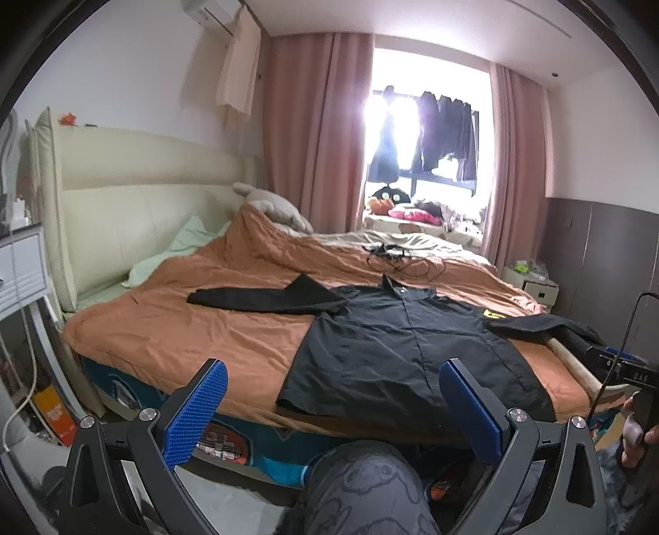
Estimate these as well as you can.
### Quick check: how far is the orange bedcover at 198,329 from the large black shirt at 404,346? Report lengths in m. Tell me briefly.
Around 0.501 meters, point to point.

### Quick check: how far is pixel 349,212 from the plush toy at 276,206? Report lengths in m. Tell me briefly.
Around 0.735 meters, point to point.

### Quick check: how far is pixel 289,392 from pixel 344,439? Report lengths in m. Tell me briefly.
Around 0.129 meters, point to point.

